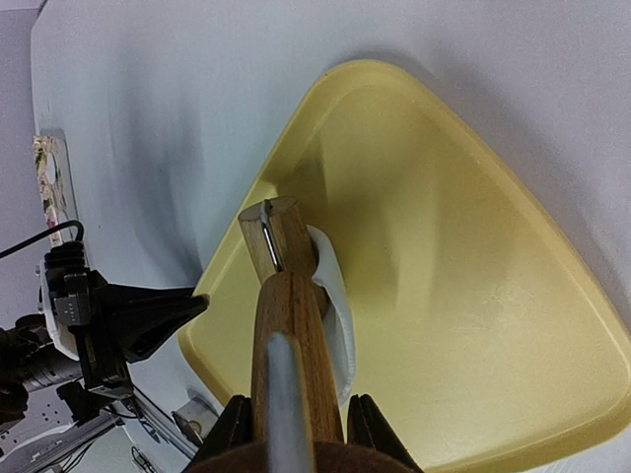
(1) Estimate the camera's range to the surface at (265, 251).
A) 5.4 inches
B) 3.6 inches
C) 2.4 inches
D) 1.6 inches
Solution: A
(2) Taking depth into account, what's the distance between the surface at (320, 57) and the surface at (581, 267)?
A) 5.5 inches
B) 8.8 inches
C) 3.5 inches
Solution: A
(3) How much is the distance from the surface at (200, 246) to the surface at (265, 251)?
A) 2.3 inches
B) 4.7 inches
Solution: B
